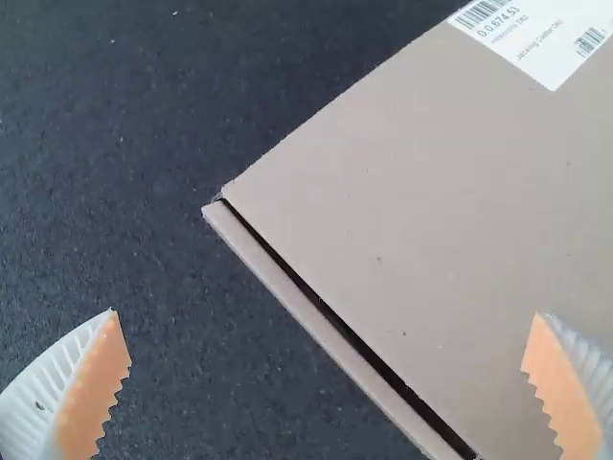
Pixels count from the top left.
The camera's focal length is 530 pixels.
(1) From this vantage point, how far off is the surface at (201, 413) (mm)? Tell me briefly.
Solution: From where the picture was taken, the surface at (201, 413) is about 222 millimeters away.
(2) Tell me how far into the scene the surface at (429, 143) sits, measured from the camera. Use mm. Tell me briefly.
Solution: In camera coordinates, the surface at (429, 143) has a depth of 149 millimeters.
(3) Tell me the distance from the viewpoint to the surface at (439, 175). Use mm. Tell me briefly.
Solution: In this image, the depth of the surface at (439, 175) is roughly 147 millimeters.
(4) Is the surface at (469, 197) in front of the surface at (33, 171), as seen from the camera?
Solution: Yes.
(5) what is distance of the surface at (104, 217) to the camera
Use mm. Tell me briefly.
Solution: From the lens, the surface at (104, 217) is about 223 millimeters away.
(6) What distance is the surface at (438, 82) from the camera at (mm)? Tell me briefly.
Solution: The surface at (438, 82) lies at roughly 153 millimeters from the camera.
